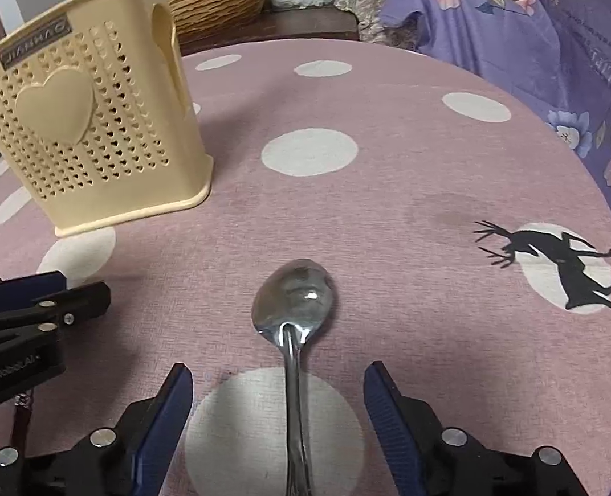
1. Give the depth of the woven basket at [219, 3] relative to the camera.
58.4 cm.
2. Tell me if the plain steel spoon at [297, 423] is farther away than the spot at pixel [108, 249]. Return a boolean.
False
3. Need depth of the spot at pixel [318, 228] from the camera.
19.5 cm.
